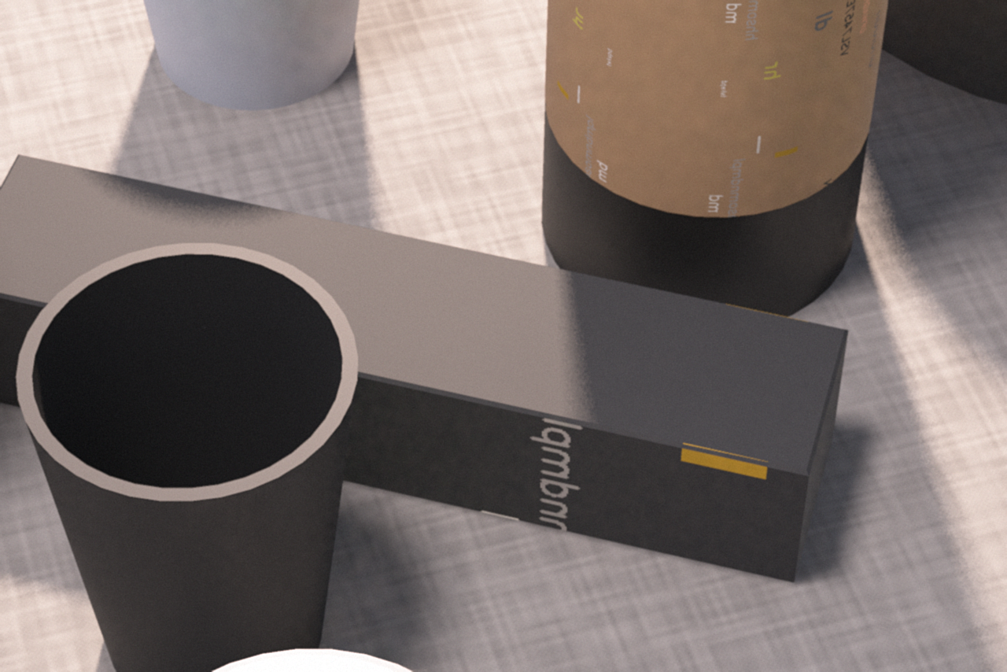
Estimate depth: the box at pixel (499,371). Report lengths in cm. 64.9 cm
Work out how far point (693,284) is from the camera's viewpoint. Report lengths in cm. 69.5 cm
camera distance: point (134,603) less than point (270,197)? yes
